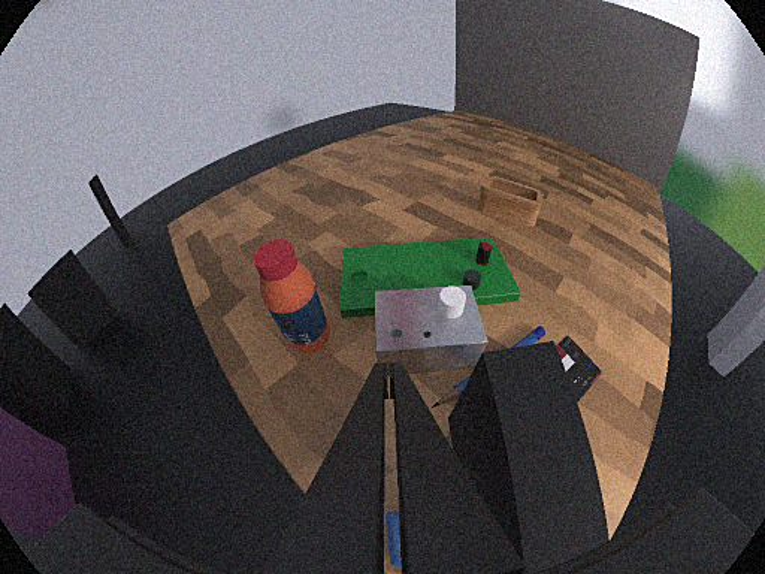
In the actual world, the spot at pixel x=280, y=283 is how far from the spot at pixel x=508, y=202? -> 31.5 centimetres
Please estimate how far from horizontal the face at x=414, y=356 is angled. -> 89°
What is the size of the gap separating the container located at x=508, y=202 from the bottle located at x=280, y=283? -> 27.3 centimetres
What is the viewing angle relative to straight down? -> 43°
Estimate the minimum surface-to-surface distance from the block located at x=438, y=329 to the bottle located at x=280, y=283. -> 4.5 centimetres
